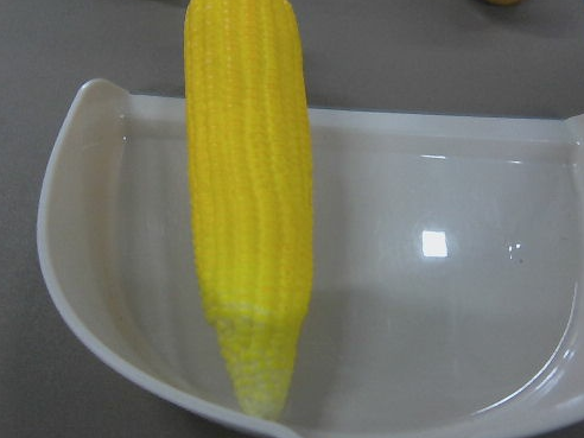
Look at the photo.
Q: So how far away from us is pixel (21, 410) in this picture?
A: 198 millimeters.
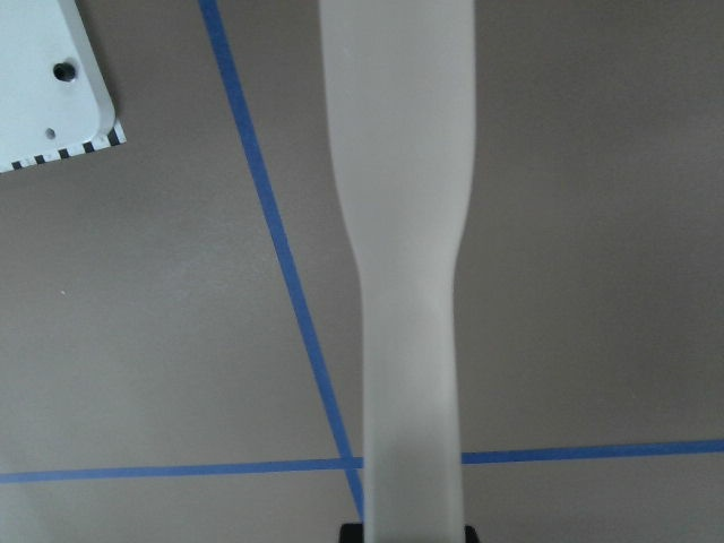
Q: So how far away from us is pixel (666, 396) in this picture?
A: 326 millimeters.
